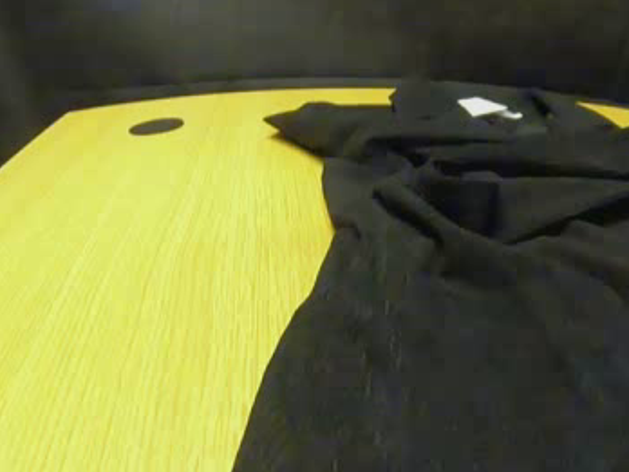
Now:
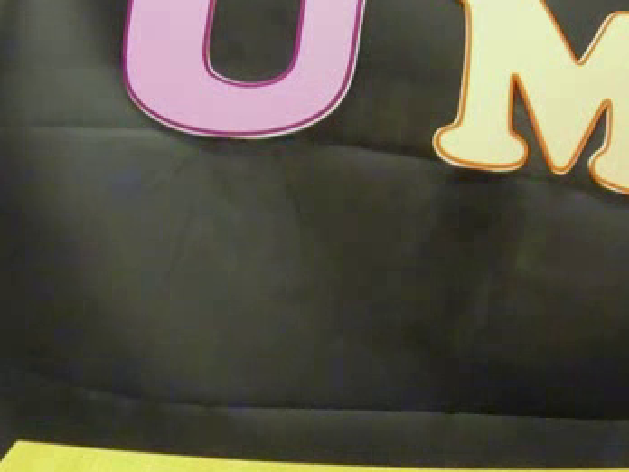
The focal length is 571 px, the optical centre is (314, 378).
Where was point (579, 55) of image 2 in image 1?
out of view
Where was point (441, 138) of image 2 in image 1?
out of view
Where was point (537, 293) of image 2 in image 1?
out of view
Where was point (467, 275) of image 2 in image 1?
out of view
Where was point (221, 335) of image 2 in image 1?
[231, 37]
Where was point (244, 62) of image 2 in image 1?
out of view
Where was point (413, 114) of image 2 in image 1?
out of view
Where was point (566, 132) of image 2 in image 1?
out of view
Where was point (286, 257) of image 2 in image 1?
out of view
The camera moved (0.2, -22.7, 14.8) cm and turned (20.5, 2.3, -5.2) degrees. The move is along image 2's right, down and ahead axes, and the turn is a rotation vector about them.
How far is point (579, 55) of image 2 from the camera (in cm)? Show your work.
Match in image 1: out of view, so can't triangulate
Depth ≈ 49.9 cm
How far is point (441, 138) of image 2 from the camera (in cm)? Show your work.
Match in image 1: out of view, so can't triangulate
Depth ≈ 54.3 cm
